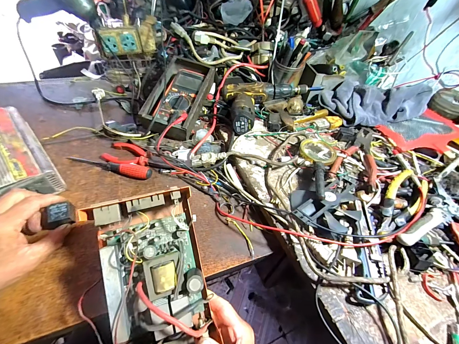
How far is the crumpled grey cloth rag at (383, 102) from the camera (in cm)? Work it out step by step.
Edges: (318, 101), (427, 106)
True size: about 26.7 cm
Apparent size = sqrt((427 - 318)^2 + (106 - 101)^2) = 109 px
Focal length: about 220 px
Depth = focal length * true size / apparent size = 220 * 26.7 / 109 = 53.9 cm
